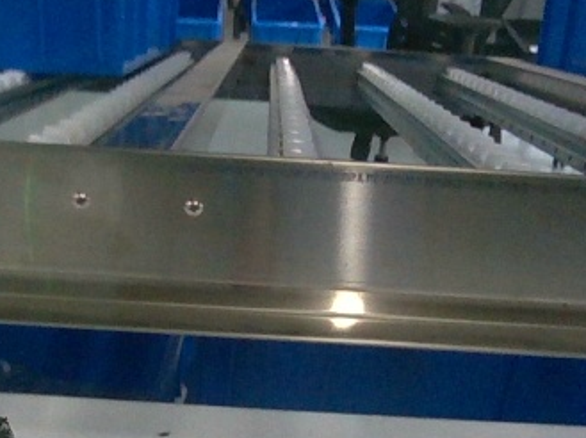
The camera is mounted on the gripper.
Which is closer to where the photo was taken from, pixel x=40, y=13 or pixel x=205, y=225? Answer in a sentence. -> Pixel x=205, y=225 is closer.
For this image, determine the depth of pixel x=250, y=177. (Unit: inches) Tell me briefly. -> 14.1 inches.
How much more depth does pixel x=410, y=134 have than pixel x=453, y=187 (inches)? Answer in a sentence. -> My estimate is 18.1 inches.
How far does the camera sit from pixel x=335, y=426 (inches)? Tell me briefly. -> Close to 17.6 inches.
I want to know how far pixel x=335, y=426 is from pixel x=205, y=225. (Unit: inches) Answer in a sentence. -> They're about 6.6 inches apart.
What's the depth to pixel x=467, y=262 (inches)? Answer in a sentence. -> The depth is 14.9 inches.
